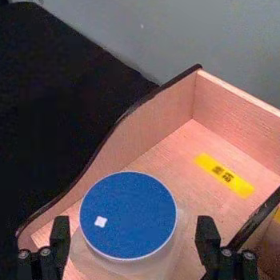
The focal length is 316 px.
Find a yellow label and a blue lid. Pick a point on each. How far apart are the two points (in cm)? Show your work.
Yellow label: pixel (224, 174), depth ≈ 24.6 cm
Blue lid: pixel (128, 215), depth ≈ 16.7 cm
Gap across the image ≈ 7.8 cm
Depth gap = 24.6 - 16.7 = 7.9 cm
Total distance = √(gap across the image² + depth gap²) = √(7.8² + 7.9²) = 11.1 cm
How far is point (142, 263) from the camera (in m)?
0.15
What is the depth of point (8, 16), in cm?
67.2
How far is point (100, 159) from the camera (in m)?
0.23
